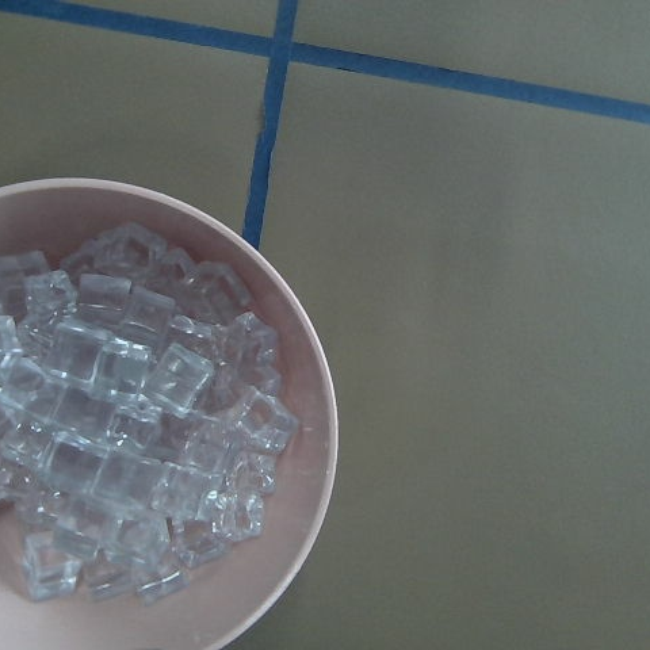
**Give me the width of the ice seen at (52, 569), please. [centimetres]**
3 cm.

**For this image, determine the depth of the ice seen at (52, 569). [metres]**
0.29 m.

